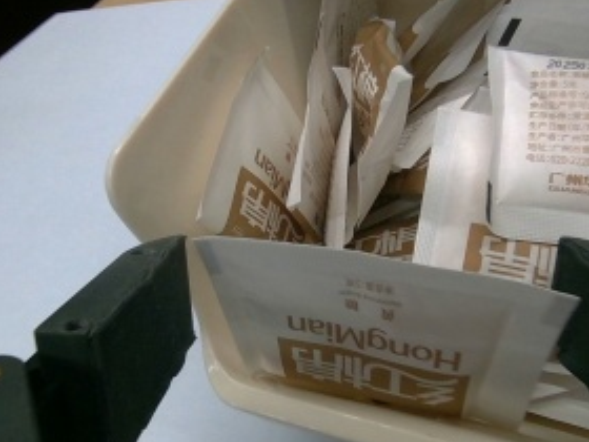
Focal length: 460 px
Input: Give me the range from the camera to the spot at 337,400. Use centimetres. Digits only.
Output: 10.9
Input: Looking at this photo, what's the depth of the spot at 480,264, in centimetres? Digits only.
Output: 9.8
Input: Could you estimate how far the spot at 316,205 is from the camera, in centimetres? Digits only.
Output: 12.1
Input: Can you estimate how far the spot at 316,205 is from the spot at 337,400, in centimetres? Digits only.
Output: 4.9
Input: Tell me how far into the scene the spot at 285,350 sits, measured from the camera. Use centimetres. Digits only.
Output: 10.6
